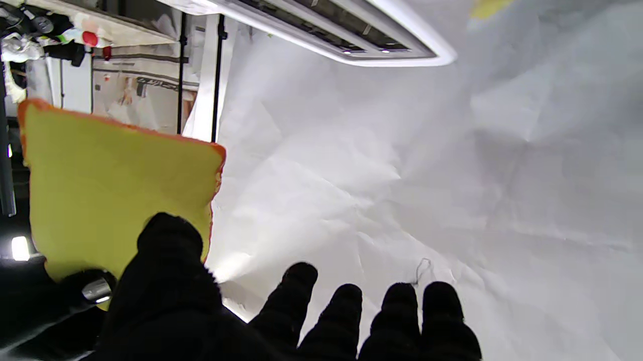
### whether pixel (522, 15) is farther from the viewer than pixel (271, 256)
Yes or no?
No

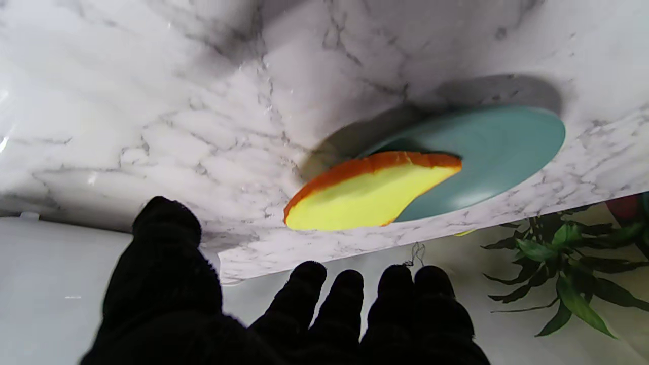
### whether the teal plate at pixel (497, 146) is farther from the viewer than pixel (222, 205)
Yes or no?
No

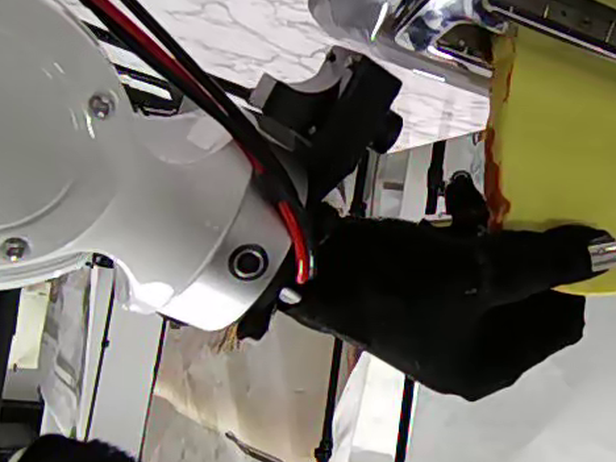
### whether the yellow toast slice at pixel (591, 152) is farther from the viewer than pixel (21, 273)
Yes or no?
Yes

